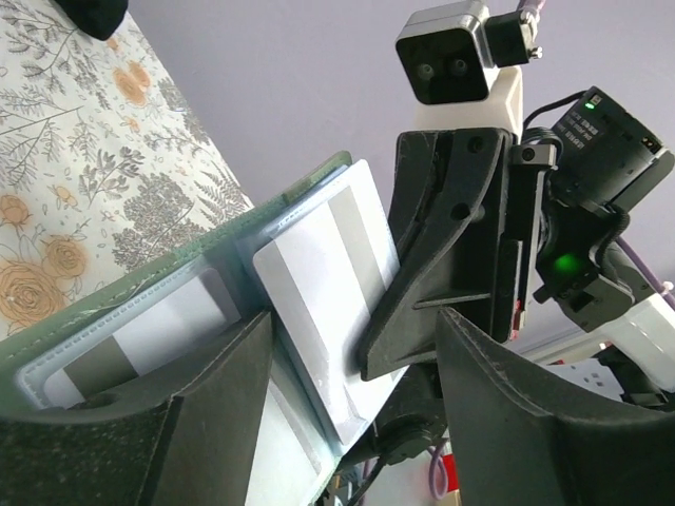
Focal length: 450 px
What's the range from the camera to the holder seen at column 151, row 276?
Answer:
4.5 inches
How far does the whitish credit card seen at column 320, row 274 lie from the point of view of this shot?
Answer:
5.9 inches
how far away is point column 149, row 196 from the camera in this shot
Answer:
16.4 inches
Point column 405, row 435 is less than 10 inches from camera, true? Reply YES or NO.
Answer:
NO
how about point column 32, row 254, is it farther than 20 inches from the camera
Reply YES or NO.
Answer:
NO
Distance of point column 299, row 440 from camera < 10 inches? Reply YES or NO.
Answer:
YES
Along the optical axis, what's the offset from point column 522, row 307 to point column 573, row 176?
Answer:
1.6 inches
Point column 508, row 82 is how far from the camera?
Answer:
8.8 inches
